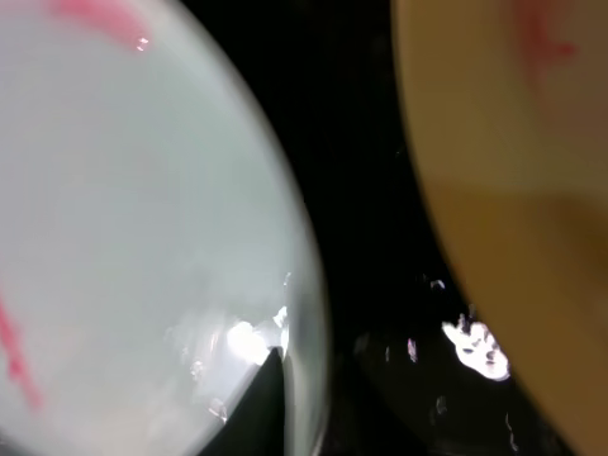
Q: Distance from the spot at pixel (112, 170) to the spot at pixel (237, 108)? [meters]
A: About 0.039 m.
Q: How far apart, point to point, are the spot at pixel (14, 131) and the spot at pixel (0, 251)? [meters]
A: About 0.038 m.
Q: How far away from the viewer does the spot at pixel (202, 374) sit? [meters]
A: About 0.113 m.
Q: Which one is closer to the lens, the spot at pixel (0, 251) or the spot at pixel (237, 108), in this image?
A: The spot at pixel (237, 108).
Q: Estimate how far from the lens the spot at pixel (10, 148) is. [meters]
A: About 0.114 m.
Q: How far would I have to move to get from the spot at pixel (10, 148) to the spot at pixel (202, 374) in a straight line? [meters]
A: About 0.083 m.
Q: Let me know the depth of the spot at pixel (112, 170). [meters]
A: About 0.106 m.
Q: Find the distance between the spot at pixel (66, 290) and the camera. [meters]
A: About 0.120 m.
